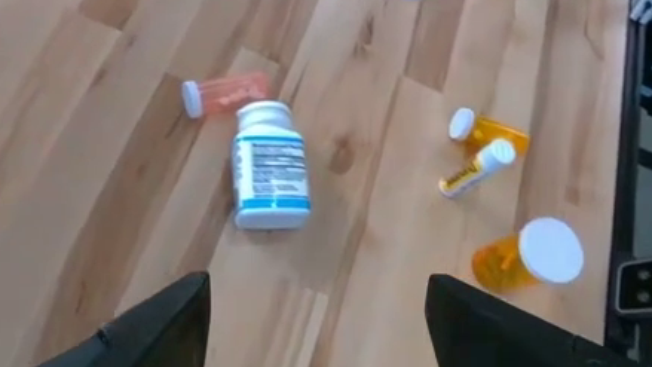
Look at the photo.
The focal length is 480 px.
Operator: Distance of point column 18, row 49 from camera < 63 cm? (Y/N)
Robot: Y
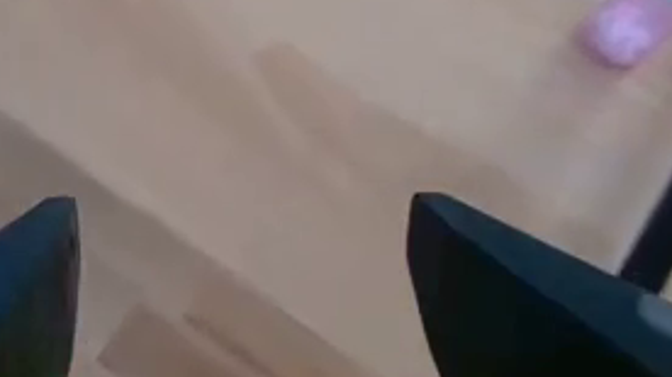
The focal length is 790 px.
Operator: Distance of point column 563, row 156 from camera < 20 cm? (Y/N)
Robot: N
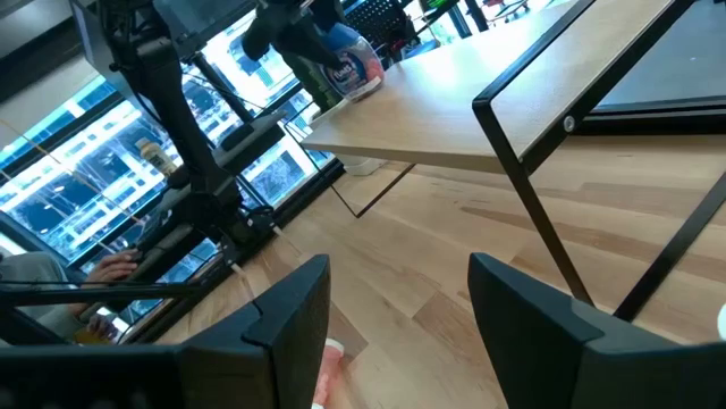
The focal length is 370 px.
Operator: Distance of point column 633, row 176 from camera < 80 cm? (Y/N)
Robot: Y
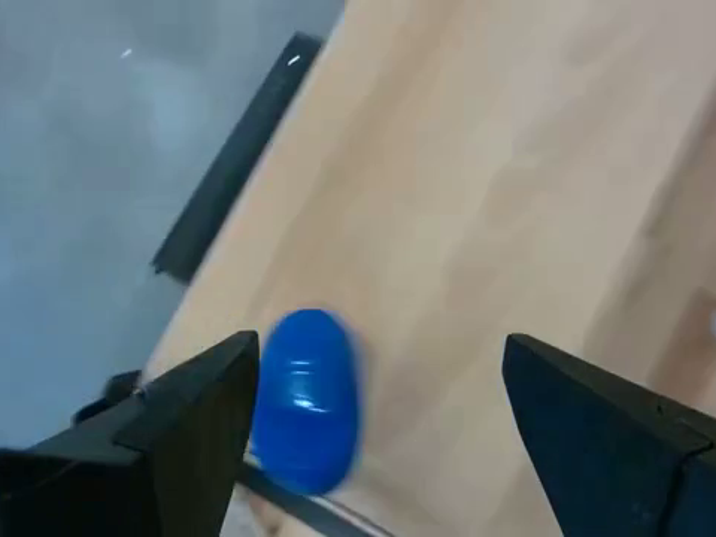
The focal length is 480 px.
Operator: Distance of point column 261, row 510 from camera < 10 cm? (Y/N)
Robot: N
